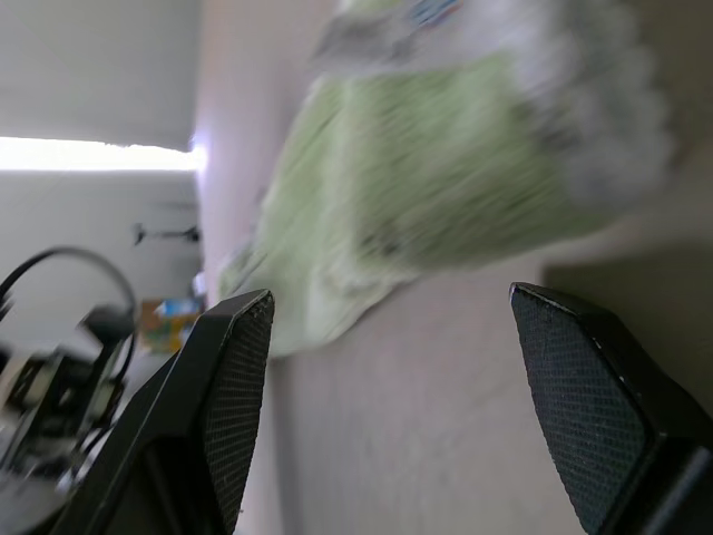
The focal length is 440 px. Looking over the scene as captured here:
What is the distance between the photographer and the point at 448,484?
0.443ft

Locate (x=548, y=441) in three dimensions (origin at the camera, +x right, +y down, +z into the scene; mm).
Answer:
(38, 34, 85)

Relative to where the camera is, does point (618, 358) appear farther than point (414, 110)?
No

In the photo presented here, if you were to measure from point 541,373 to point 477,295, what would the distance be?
28 mm

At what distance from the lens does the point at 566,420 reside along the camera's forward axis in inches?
3.03

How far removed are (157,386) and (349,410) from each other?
14.2cm

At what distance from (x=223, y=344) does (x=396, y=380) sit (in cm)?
10.1

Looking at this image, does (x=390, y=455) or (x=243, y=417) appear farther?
(x=390, y=455)

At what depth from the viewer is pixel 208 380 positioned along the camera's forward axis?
0.205ft

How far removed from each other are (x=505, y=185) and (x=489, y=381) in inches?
2.21

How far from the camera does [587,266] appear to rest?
83 millimetres

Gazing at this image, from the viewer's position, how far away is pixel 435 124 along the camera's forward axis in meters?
0.086

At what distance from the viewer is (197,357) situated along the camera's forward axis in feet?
0.220

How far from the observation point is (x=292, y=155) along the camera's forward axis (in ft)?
0.558

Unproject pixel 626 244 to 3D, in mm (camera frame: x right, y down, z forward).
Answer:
(49, -4, 77)

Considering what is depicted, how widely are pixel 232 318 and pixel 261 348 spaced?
0.052 ft

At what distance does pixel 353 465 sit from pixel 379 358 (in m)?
0.063

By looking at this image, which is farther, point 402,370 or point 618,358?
point 402,370

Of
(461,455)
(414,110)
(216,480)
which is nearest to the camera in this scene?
(216,480)

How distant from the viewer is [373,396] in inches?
6.90

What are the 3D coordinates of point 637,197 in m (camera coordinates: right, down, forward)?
(0.049, -0.012, 0.075)

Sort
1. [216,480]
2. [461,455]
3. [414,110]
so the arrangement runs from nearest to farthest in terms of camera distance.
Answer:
[216,480] → [414,110] → [461,455]

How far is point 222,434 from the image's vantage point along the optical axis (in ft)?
0.215
